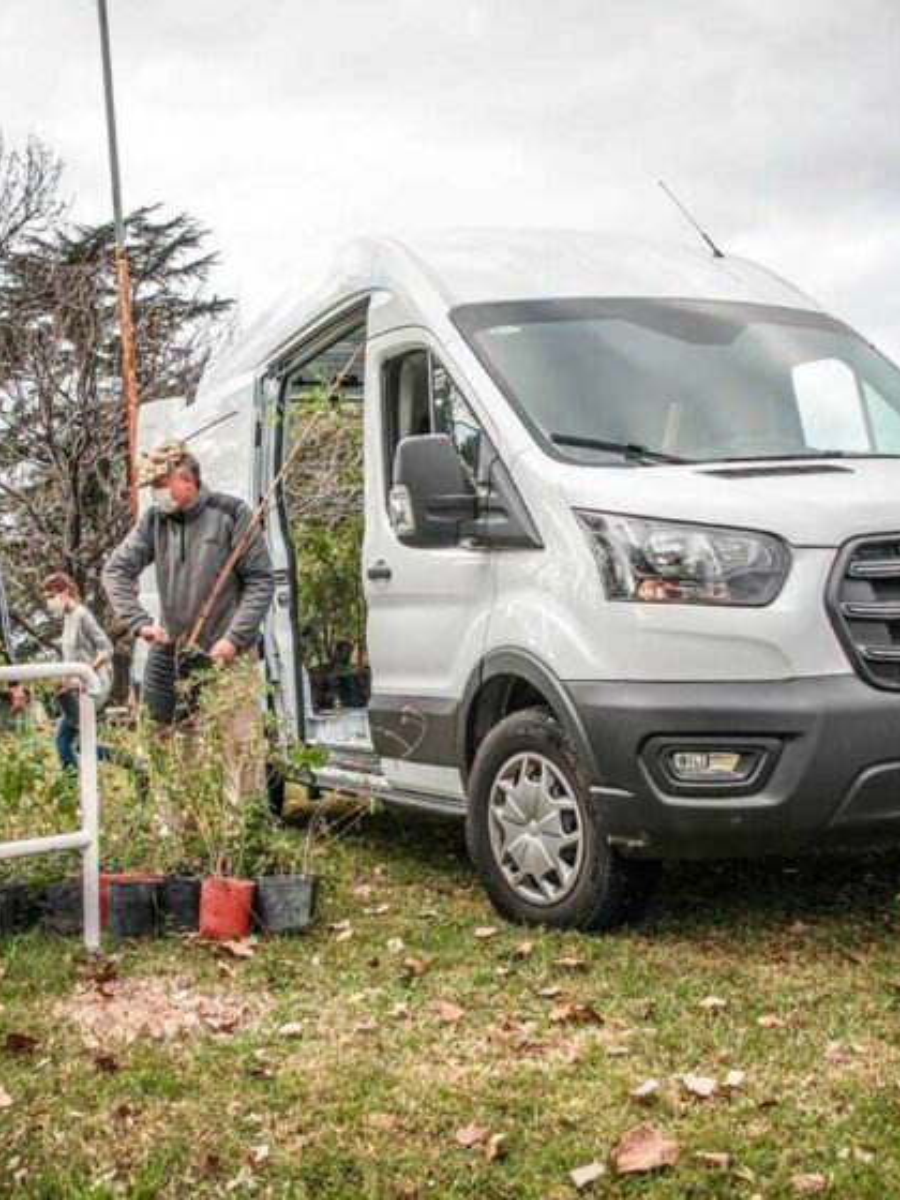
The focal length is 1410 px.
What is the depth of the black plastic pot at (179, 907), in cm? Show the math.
Edge pixels: (179, 874), (179, 933)
Physical size: about 23.6 cm
Size in the image = 933 - 874 = 59 px
Depth = focal length * physical size / size in the image = 1410 * 23.6 / 59 = 564.0 cm
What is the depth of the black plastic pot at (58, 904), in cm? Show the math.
Edge pixels: (62, 879), (62, 936)
Physical size: about 22.2 cm
Size in the image = 936 - 879 = 57 px
Depth = focal length * physical size / size in the image = 1410 * 22.2 / 57 = 549.2 cm
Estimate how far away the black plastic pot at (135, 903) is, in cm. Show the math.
Edge pixels: (131, 875), (131, 939)
Physical size: about 25.1 cm
Size in the image = 939 - 875 = 64 px
Depth = focal length * physical size / size in the image = 1410 * 25.1 / 64 = 553.0 cm
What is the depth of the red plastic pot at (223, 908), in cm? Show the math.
Edge pixels: (226, 877), (226, 941)
Physical size: about 24.8 cm
Size in the image = 941 - 877 = 64 px
Depth = focal length * physical size / size in the image = 1410 * 24.8 / 64 = 546.4 cm
